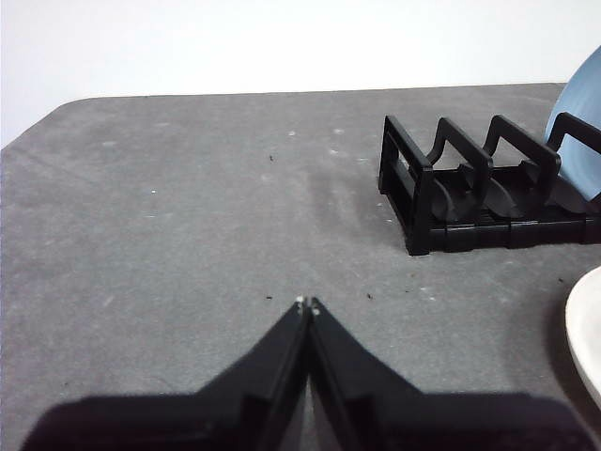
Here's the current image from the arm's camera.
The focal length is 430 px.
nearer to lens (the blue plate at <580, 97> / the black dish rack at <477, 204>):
The black dish rack
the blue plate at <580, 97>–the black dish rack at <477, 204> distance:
20 cm
